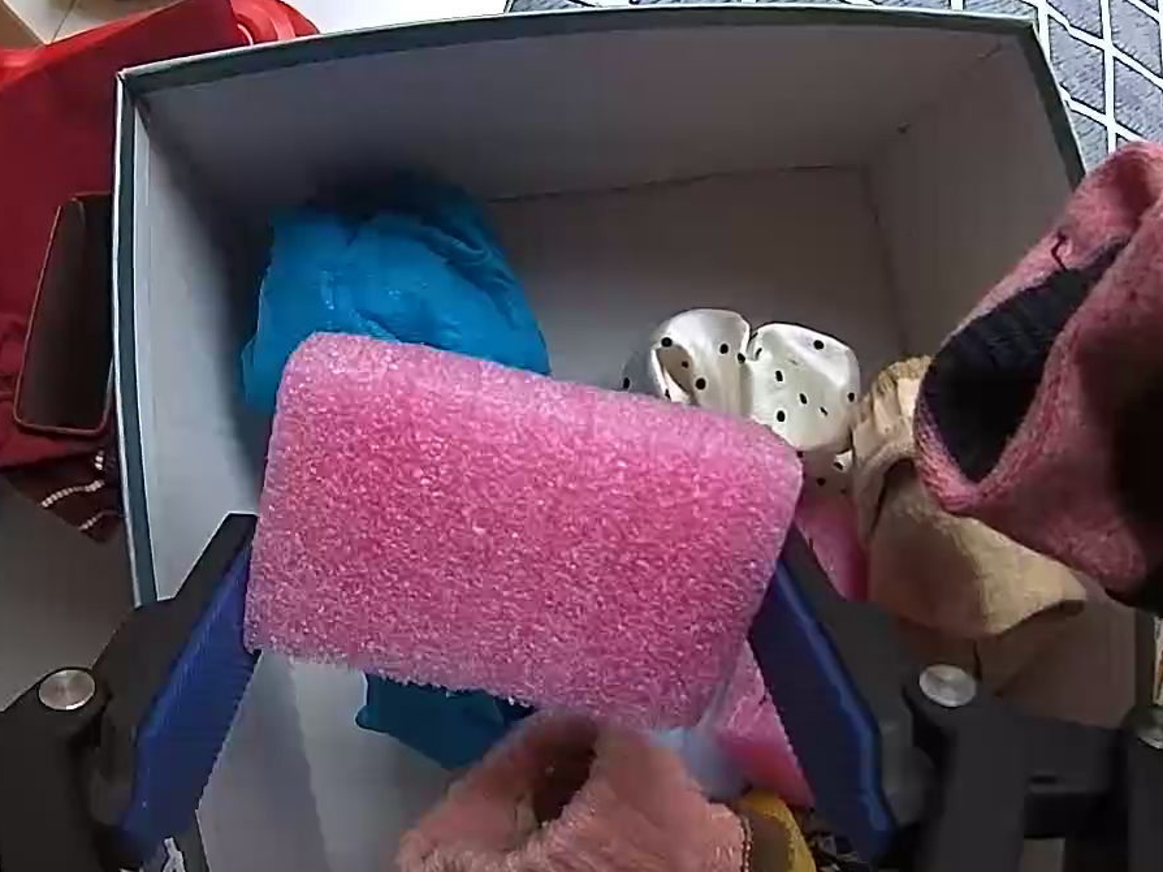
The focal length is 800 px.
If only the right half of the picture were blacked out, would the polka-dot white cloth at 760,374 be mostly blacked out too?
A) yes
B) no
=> A
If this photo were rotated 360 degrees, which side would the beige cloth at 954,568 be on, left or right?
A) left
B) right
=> B
